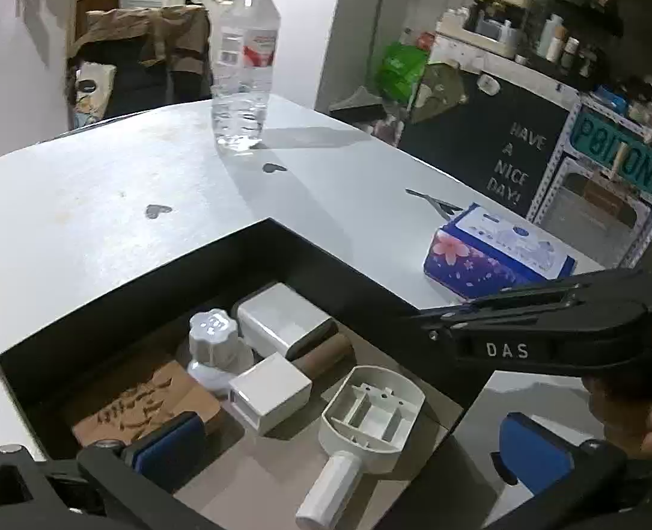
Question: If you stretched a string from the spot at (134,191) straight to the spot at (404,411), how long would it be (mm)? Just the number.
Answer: 337

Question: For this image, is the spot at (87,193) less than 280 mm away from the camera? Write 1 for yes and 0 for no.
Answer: 0

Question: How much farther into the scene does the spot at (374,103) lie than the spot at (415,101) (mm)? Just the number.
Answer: 250

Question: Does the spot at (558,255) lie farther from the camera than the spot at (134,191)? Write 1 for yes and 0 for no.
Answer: 0

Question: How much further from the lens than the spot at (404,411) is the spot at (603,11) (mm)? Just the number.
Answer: 862

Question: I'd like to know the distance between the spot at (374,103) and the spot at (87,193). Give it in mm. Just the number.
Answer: 1699

